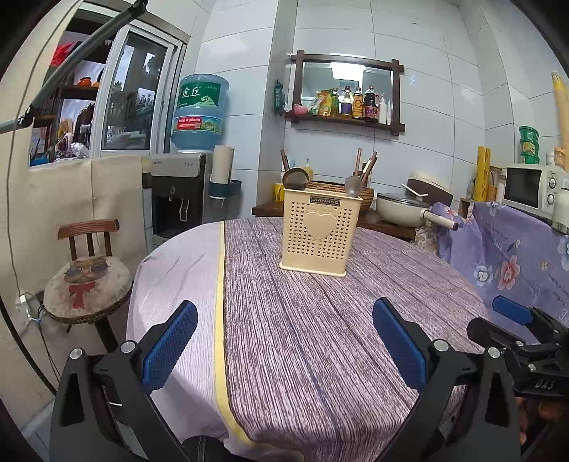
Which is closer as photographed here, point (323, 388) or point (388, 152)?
point (323, 388)

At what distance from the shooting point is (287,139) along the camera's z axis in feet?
4.419

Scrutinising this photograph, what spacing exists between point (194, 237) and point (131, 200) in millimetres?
589

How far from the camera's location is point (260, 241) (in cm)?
55.7

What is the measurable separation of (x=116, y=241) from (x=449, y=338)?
3.760ft

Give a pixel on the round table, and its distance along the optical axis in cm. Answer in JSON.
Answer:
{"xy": [319, 338], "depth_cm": 24.5}

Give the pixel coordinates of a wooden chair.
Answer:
(87, 277)

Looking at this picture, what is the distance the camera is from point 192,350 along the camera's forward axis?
200 millimetres

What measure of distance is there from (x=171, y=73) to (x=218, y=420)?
1.397 m

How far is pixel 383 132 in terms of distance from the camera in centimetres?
117.4

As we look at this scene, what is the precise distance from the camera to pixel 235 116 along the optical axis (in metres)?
0.995

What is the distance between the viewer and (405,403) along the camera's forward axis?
14.2 centimetres

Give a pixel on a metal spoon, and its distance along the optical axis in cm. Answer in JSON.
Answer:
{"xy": [353, 186], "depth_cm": 39.4}

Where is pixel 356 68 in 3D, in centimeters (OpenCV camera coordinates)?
(47.6, -114.1, 107.7)

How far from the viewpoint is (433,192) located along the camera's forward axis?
0.973 meters

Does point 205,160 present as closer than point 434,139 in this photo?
Yes

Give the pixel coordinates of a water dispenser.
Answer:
(180, 192)

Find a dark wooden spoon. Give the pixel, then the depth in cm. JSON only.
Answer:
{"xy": [294, 178], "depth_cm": 36.4}

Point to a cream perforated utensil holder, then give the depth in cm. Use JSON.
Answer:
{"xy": [318, 233], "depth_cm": 39.0}

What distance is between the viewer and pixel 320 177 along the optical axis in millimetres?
1363

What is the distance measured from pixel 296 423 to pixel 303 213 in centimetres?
31.9

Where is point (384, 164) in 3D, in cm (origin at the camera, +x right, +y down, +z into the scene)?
(63.3, -47.3, 123.2)

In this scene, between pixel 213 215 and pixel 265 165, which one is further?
pixel 265 165
